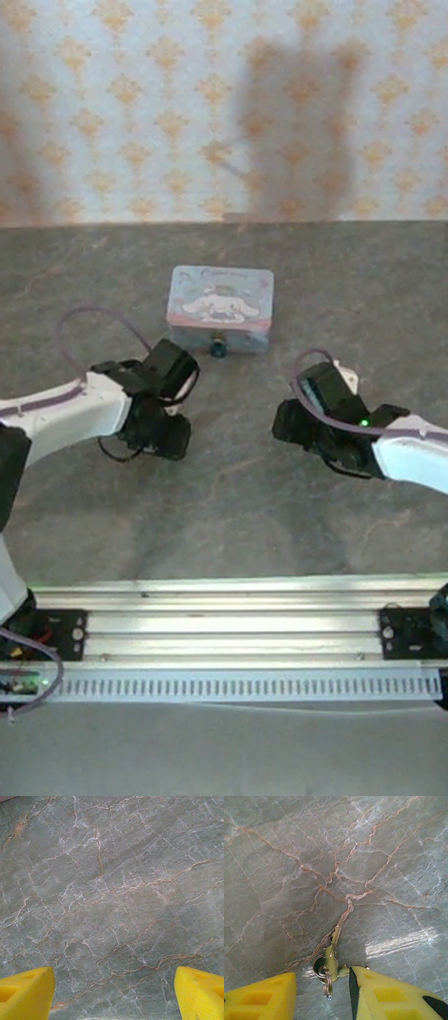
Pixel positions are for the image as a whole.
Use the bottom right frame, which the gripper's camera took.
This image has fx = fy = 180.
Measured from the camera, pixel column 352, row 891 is ten centimetres away.
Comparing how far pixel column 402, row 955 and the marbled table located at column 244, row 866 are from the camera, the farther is pixel column 402, row 955.
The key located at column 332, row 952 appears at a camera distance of ten centimetres.
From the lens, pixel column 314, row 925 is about ten centimetres away.
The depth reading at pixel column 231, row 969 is ten centimetres.
